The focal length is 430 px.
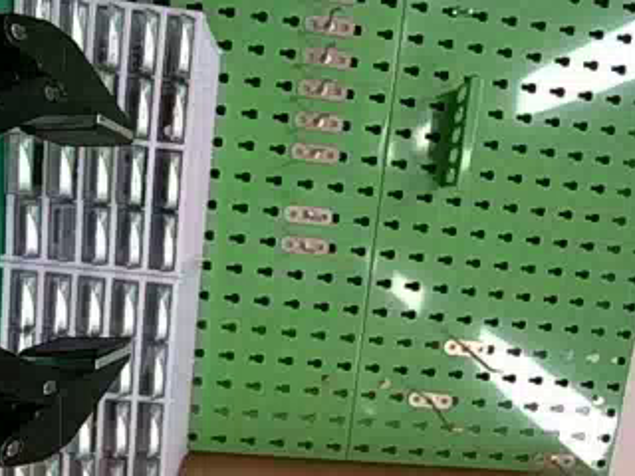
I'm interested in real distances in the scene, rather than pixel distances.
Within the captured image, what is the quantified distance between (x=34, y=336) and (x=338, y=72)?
0.56m

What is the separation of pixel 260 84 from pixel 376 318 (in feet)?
1.39

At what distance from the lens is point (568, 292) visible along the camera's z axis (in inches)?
29.12

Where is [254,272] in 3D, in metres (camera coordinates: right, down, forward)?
(-0.102, 0.057, 0.702)

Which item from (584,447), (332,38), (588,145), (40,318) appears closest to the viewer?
(40,318)

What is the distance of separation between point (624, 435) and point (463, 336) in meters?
0.56

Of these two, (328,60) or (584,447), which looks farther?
(584,447)

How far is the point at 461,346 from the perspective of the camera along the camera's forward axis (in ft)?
2.43

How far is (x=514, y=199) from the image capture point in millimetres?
712

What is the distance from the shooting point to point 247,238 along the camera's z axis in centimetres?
69.3

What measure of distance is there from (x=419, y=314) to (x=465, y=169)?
254mm

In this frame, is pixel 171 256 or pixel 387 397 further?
pixel 387 397

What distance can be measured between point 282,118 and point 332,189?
139 mm

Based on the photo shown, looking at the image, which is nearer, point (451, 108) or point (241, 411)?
point (451, 108)

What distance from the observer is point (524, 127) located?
698 mm

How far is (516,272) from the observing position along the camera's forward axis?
0.73m

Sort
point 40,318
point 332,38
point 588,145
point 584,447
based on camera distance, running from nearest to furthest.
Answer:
point 40,318 → point 332,38 → point 588,145 → point 584,447

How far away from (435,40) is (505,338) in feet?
1.67

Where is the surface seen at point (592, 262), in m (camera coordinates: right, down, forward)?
(0.474, 0.043, 0.735)

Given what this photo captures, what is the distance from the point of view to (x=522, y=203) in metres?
0.71

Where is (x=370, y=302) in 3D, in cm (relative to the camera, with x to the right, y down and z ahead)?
(8.8, 10.8, 72.1)

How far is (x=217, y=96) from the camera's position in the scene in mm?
663

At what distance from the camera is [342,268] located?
71.0cm
